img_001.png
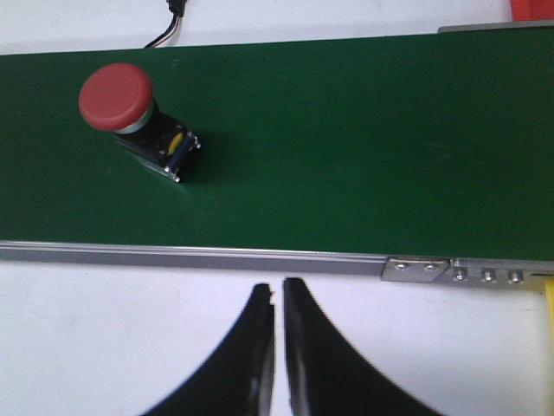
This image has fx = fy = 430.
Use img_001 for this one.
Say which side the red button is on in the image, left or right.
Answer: Left.
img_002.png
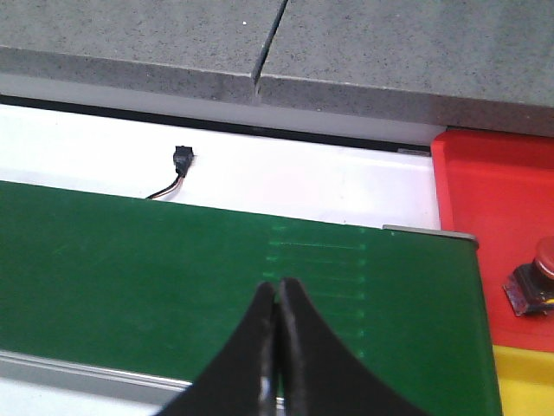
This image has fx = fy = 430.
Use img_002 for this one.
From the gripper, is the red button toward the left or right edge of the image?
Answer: Right.
